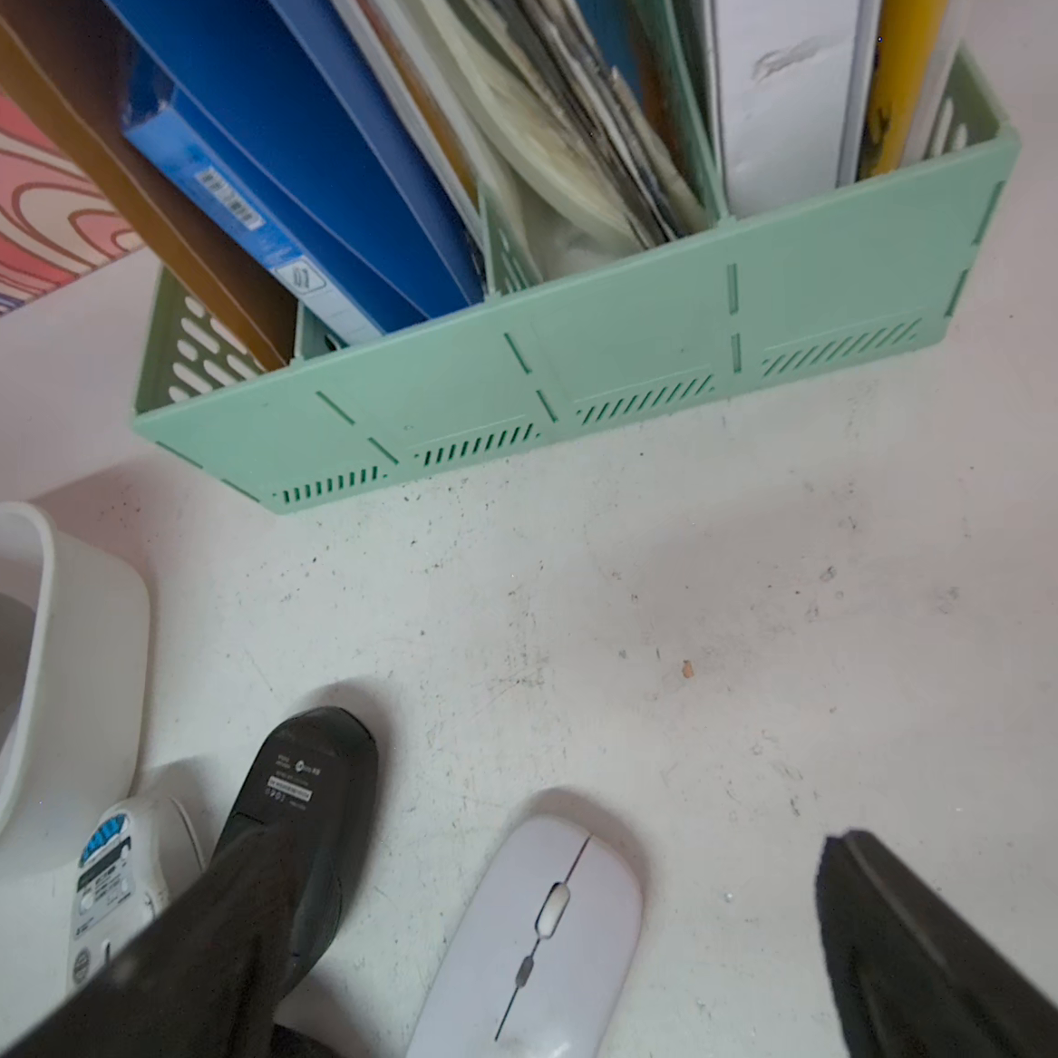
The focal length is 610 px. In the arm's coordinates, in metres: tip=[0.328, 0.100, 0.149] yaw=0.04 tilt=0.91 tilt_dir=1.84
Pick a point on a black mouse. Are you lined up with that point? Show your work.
Black mouse: pixel (310, 787)
Going straight down, the gripper lands at: (680, 836)
Offset right in the image ≈ -0.140 m
Offset up in the image ≈ 0.015 m
Image right, in the arm's axes = (cos(yaw), sin(yaw)) = (cos(0.04), sin(0.04)) = (0.999, 0.040)
Image up, in the arm's axes = (-sin(yaw), cos(yaw)) = (-0.040, 0.999)
Move = offset right * image right + offset up * image up = -0.140 * (0.999, 0.040) + 0.015 * (-0.040, 0.999) = (-0.140, 0.009) m
New position = tip + move = (0.328, 0.100) + (-0.140, 0.009) = (0.188, 0.109) m
Distance to move = sqrt((-0.140)^2 + 0.009^2) = 0.140 m
Lined up (within 0.02 m)? 0.140 >= 0.02, so no
